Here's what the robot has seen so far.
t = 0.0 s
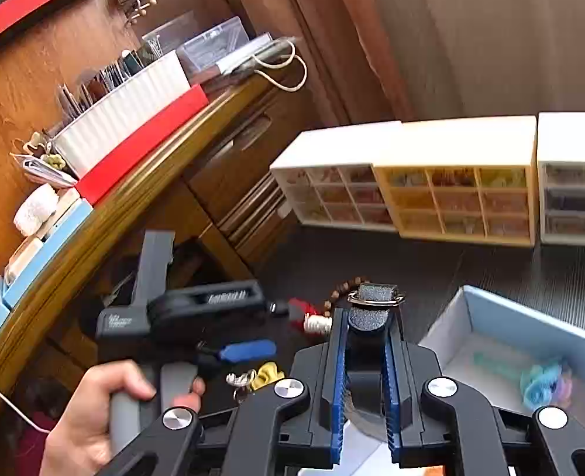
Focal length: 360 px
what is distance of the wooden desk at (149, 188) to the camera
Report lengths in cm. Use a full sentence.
The picture puts the wooden desk at (149, 188) at a depth of 48.5 cm.
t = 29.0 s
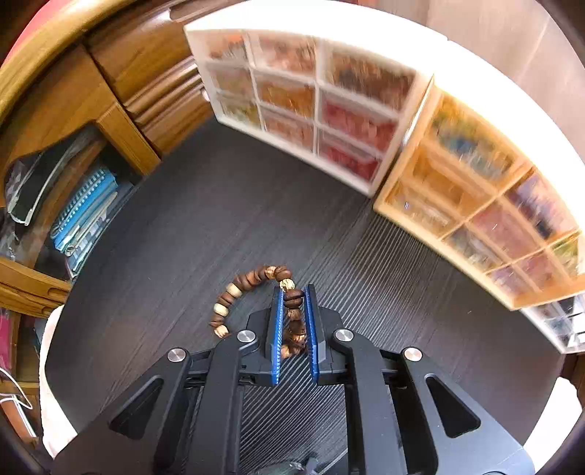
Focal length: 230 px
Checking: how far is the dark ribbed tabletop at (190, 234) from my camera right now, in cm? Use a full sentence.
In this image, the depth of the dark ribbed tabletop at (190, 234) is roughly 16.9 cm.
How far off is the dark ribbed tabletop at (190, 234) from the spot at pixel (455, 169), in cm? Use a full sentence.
In the real scene, the spot at pixel (455, 169) and the dark ribbed tabletop at (190, 234) are separated by 19.0 cm, point to point.
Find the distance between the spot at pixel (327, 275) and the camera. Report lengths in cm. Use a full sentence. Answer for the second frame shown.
In camera coordinates, the spot at pixel (327, 275) has a depth of 15.3 cm.
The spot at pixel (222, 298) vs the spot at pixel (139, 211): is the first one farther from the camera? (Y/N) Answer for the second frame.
N
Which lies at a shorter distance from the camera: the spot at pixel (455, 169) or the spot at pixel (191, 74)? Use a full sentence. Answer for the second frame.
For the spot at pixel (455, 169) versus the spot at pixel (191, 74), closer to the camera is the spot at pixel (455, 169).
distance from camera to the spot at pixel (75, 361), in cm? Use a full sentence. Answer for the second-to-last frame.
The spot at pixel (75, 361) appears at a camera distance of 49.0 cm.
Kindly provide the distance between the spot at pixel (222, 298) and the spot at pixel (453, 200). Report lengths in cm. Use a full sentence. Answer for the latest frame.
A string stretched from the spot at pixel (222, 298) to the spot at pixel (453, 200) would measure 16.4 cm.
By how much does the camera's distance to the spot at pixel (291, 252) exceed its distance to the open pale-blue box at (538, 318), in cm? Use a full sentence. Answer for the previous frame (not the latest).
Compared with the open pale-blue box at (538, 318), the spot at pixel (291, 252) is farther from the lens by 33.5 cm.
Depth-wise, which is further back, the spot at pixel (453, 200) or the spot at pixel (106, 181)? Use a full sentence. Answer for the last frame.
Of the pair the spot at pixel (453, 200) and the spot at pixel (106, 181), the one farther out is the spot at pixel (106, 181).
